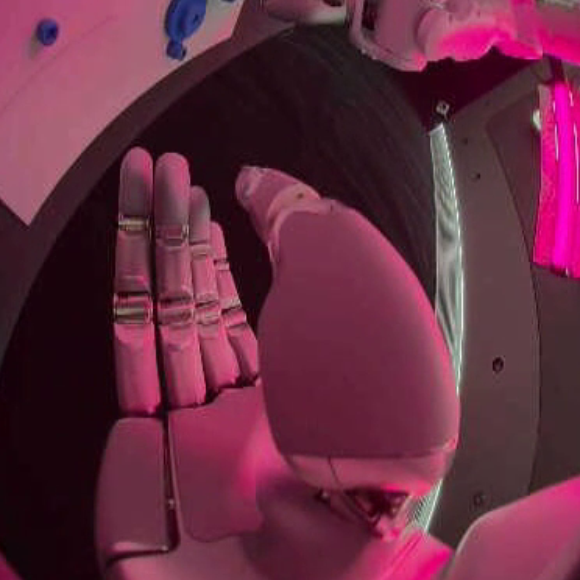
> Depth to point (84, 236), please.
Estimated at 0.19m.
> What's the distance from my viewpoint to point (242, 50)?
That's 0.36m.
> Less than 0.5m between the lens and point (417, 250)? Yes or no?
no
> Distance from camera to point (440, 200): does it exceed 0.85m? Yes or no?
yes
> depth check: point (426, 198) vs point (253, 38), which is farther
Point (426, 198) is farther.
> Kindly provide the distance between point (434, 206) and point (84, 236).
Roughly 2.24m in a straight line.
